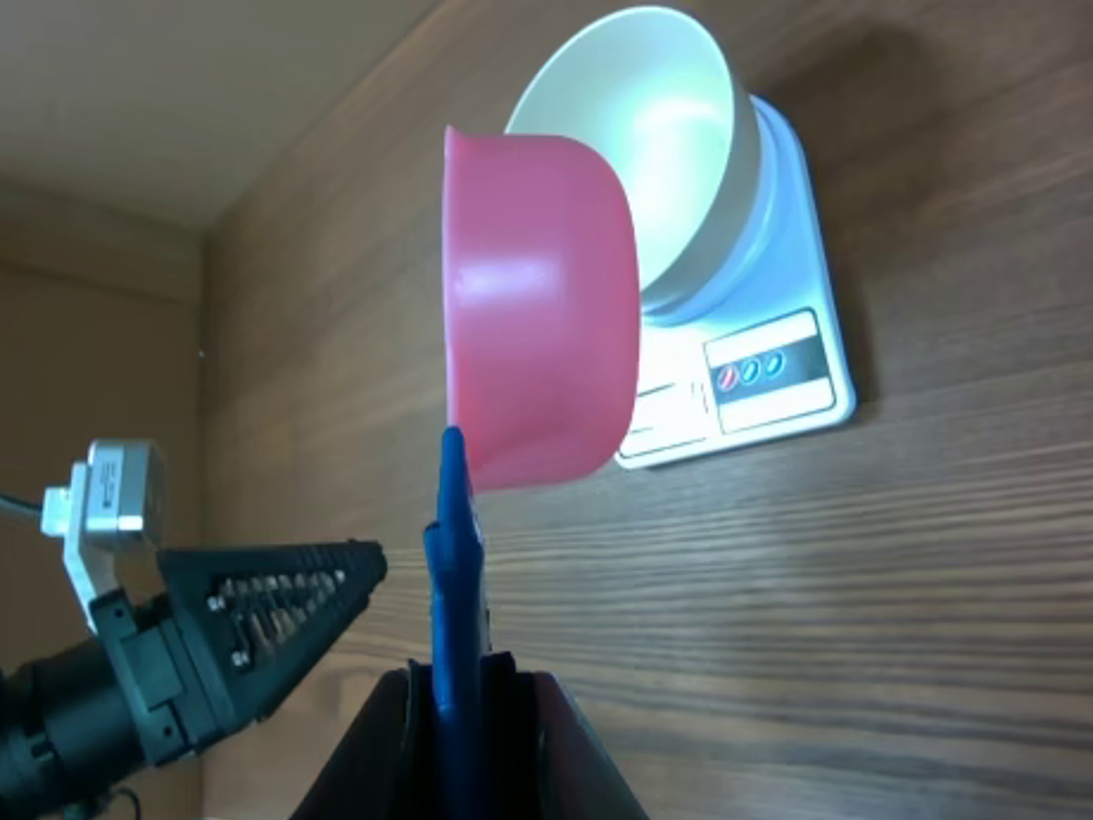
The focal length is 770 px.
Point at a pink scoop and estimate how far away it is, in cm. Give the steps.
Position in the image: (538, 236)
Opposite edges: (540, 136), (540, 483)
Span in the image = 483 - 136 = 347 px
True span ≈ 6.5 cm
Depth = focal length · true span / span in the image = 770 · 6.5 / 347 = 14.4 cm
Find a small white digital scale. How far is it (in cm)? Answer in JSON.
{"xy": [744, 383], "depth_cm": 43.1}
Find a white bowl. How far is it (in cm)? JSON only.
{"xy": [637, 93], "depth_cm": 45.1}
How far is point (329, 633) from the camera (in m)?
0.278
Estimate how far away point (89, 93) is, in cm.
80.7
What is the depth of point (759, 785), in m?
0.425
